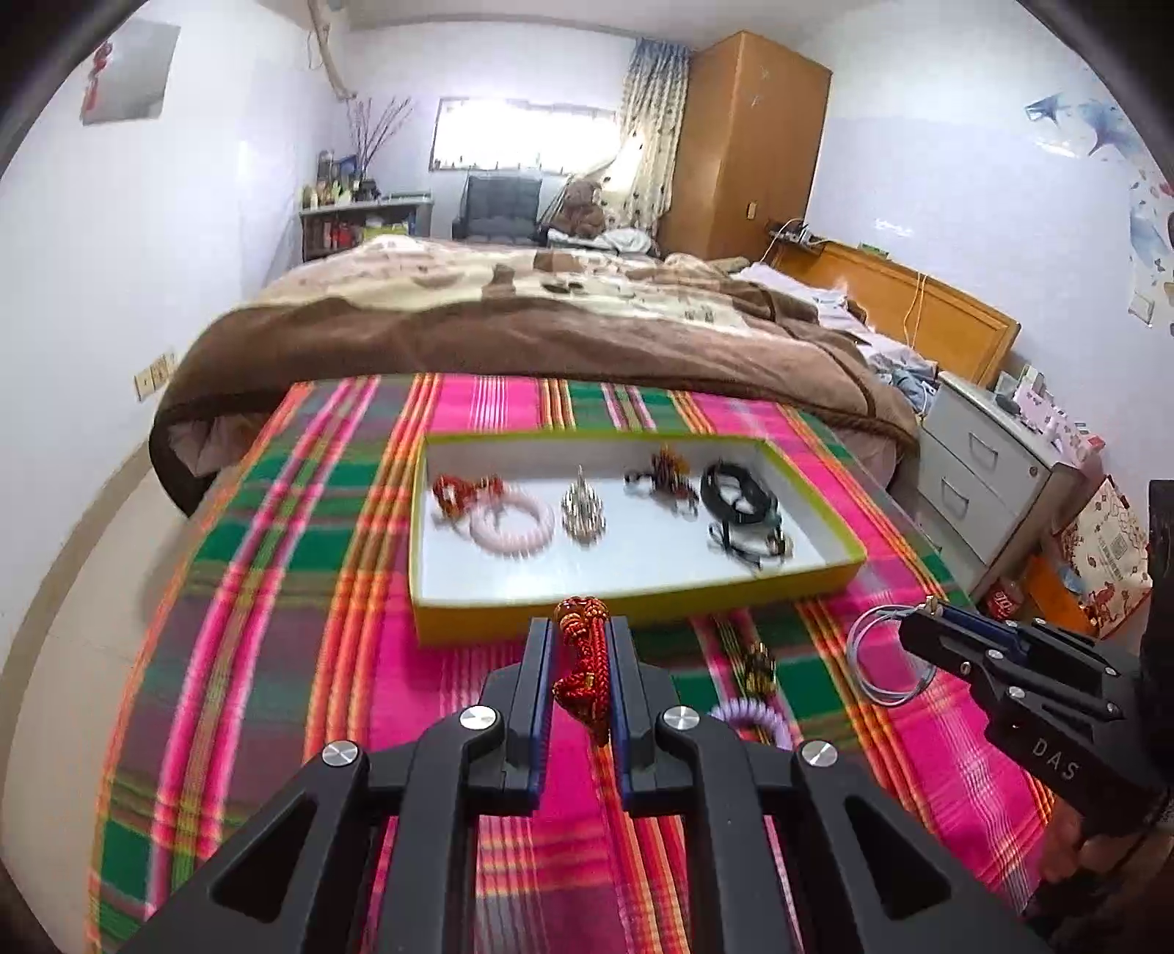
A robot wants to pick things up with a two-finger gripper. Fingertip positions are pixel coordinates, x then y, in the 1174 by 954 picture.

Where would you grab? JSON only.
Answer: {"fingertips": [[645, 466], [672, 499]]}

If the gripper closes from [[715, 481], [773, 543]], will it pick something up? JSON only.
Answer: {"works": false, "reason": "too_narrow"}

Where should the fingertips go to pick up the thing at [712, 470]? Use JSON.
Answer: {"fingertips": [[692, 509], [781, 506]]}

